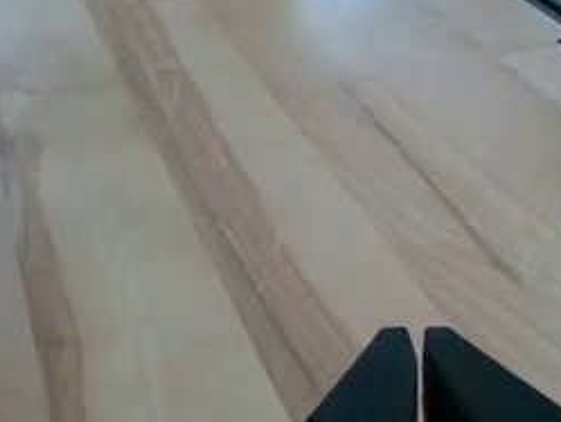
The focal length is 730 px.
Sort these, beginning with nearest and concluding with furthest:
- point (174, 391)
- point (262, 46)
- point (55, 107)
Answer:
point (174, 391) → point (55, 107) → point (262, 46)

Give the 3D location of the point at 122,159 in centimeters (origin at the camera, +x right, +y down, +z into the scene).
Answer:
(-4.9, -1.6, 23.6)

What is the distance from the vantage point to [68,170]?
0.760 feet

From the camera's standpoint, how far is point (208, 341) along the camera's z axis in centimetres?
17.7

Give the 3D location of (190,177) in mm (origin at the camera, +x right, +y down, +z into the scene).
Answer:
(-27, -10, 228)

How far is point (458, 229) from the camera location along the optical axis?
0.208 metres

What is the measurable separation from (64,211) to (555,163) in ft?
0.503

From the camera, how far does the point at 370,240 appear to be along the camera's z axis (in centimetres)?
20.5

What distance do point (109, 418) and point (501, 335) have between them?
94 millimetres

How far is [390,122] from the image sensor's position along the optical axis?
250 millimetres

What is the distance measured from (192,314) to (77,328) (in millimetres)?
28

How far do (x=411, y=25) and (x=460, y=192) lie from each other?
113mm

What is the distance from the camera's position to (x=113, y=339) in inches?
7.03

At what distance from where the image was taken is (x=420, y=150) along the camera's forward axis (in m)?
0.238

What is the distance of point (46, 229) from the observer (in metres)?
0.211

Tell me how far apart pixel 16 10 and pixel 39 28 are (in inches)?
0.87

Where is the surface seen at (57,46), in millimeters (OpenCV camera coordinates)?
(-87, -64, 296)

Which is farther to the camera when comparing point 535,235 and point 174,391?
point 535,235

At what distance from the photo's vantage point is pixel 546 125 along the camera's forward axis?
0.819ft

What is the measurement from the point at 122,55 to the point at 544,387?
0.660 ft

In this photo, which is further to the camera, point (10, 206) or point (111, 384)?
point (10, 206)

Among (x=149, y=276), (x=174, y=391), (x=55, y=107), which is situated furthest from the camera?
(x=55, y=107)

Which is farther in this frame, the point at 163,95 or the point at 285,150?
the point at 163,95
